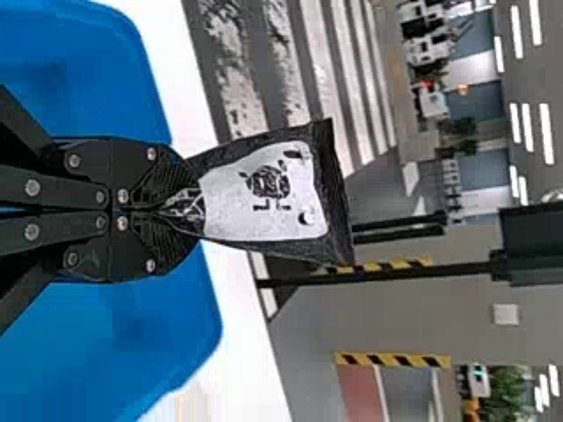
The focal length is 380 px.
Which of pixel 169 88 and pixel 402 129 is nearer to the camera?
pixel 169 88

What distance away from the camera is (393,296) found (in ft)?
7.903

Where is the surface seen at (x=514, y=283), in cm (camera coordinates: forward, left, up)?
(148.4, -96.4, -30.3)

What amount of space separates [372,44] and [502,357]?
184.61 inches

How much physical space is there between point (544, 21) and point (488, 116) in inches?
202.38

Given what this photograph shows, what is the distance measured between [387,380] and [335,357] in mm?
1517

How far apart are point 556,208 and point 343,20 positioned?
348.5 cm

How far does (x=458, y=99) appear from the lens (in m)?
10.976

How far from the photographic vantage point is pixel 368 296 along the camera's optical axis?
2.481m

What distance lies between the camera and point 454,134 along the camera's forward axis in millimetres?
11298

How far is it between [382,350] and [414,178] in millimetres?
5625

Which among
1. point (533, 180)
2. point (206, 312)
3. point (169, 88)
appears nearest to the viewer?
point (206, 312)

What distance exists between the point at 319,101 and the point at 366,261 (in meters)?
1.395

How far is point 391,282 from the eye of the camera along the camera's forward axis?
94.20 inches

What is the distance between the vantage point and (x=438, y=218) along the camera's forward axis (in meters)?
2.259

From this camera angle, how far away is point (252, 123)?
2.148 metres

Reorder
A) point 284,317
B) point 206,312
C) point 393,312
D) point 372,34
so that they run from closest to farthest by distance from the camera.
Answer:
1. point 206,312
2. point 284,317
3. point 393,312
4. point 372,34

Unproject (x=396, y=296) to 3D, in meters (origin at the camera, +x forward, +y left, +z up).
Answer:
(2.398, -0.746, -0.551)

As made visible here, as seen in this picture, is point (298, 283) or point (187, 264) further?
point (298, 283)

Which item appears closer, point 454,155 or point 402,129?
point 402,129

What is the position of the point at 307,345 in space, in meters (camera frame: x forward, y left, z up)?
(2.404, -0.167, -0.853)

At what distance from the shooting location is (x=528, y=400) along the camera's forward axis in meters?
8.116

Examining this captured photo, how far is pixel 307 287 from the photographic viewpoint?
2.499m
